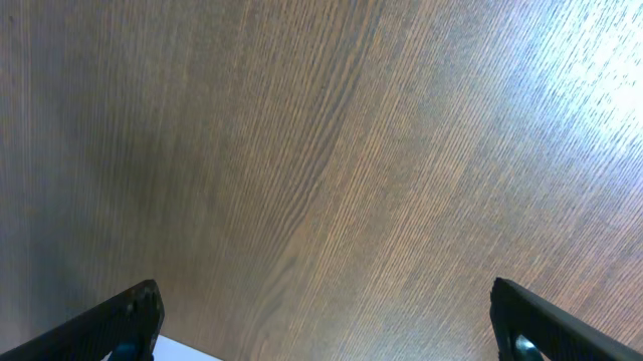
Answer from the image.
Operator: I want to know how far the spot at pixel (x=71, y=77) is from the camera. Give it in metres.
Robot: I'd estimate 0.283m.
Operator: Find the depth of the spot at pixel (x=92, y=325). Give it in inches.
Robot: Depth: 2.7in.
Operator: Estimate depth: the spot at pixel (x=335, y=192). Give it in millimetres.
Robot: It's about 273mm away.
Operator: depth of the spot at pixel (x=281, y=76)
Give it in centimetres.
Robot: Depth: 25.3cm.
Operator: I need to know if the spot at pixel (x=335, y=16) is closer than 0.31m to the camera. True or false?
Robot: True
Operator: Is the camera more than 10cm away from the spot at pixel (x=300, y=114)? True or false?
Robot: True
